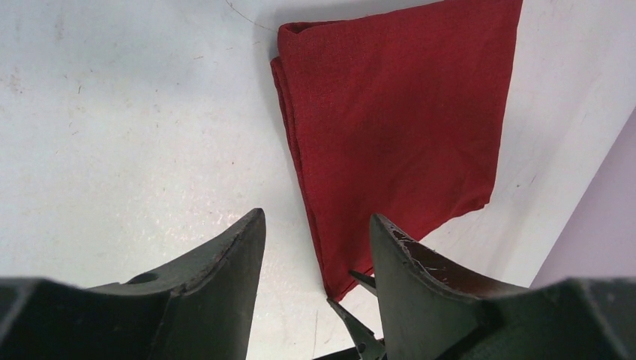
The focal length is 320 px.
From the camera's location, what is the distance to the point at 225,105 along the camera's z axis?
0.194m

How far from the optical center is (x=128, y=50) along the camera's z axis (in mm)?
157

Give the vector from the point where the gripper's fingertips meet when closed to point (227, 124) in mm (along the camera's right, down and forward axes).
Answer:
(-55, -53, 50)

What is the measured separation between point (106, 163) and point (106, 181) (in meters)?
0.011

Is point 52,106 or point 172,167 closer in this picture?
point 52,106

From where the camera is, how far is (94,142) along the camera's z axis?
0.540ft

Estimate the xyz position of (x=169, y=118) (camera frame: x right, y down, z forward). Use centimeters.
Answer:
(-8.4, -3.6, 18.0)

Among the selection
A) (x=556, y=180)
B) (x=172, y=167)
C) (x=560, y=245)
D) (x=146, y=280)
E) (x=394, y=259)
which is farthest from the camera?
(x=560, y=245)

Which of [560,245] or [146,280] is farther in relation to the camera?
[560,245]

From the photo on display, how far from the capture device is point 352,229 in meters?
0.299

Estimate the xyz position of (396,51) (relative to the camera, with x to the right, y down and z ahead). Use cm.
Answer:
(5.6, -9.5, 23.3)

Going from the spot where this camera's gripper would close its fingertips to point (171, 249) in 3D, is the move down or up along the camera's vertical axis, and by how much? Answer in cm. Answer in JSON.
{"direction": "down", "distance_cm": 2.7}

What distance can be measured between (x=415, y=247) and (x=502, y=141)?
37.5 cm

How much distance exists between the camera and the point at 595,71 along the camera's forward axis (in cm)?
48.1

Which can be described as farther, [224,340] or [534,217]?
[534,217]

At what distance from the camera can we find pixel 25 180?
155mm

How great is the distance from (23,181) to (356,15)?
0.700 ft

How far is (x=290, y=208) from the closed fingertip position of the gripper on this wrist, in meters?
0.108

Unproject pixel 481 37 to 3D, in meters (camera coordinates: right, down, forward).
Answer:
(0.141, -0.126, 0.278)

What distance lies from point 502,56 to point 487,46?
0.097ft

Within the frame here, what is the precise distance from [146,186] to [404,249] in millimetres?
157

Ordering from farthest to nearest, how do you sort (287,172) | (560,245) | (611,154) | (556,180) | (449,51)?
(560,245) → (611,154) → (556,180) → (449,51) → (287,172)

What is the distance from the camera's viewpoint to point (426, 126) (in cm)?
29.2

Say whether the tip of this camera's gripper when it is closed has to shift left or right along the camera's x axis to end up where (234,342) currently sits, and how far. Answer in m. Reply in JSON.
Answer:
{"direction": "left", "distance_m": 0.024}

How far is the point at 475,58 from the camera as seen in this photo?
0.937ft

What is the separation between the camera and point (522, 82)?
37.7cm

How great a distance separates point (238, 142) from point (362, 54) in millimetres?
102
